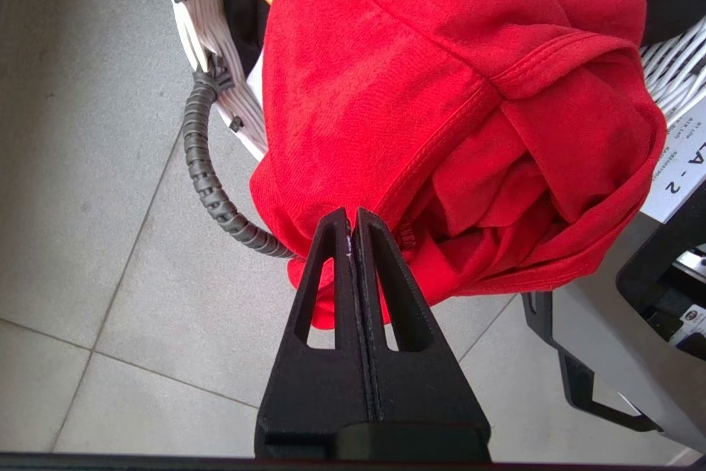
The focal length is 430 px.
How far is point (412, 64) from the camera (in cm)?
16.9
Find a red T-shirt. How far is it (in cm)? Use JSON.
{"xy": [416, 122], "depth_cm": 17.5}
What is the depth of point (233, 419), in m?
0.789
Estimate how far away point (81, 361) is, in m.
0.709
